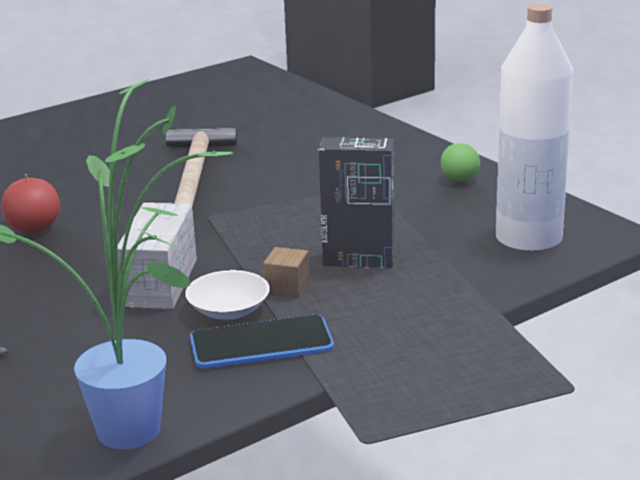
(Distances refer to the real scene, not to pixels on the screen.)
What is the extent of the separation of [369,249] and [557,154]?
265 millimetres

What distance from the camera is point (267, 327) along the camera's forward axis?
1.442 meters

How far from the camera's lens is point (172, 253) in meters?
1.495

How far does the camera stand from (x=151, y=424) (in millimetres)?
1256

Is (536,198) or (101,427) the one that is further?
(536,198)

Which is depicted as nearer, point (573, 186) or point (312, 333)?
point (312, 333)

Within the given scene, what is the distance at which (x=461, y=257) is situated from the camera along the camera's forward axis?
5.258 feet

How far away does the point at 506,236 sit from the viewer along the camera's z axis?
5.326 ft

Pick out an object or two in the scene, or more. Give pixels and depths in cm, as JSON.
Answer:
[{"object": "phone", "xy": [260, 341], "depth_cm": 141.5}, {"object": "box", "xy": [161, 252], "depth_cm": 147.3}]

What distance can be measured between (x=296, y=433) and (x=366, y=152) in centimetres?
107.8

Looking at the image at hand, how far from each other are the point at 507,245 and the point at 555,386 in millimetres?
334

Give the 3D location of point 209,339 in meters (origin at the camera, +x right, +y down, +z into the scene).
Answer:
(-0.127, 0.114, 1.422)

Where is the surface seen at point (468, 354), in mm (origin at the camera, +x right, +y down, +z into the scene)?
(166, 128, 1391)

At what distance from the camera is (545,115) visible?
1.530 m

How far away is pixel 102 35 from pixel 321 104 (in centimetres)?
292.9

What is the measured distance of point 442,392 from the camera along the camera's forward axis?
132.5cm

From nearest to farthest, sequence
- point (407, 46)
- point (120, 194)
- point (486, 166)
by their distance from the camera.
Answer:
point (120, 194), point (486, 166), point (407, 46)

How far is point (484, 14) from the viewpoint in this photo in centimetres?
494.0
